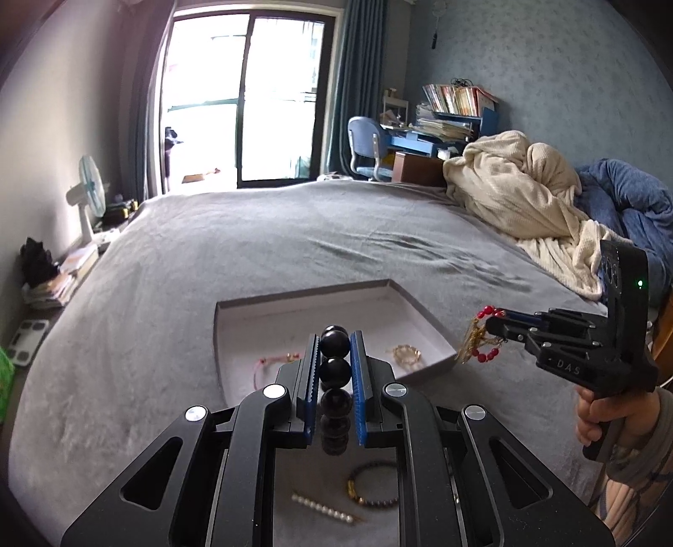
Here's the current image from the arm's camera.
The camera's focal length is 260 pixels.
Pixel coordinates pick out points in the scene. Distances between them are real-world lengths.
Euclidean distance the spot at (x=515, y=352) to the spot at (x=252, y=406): 0.441 metres.
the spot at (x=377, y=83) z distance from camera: 1.960 metres.
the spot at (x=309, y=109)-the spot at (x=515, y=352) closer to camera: The spot at (x=515, y=352).
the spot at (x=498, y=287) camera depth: 0.545 metres.
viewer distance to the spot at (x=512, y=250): 0.810 metres.
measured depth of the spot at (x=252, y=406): 0.066 metres.
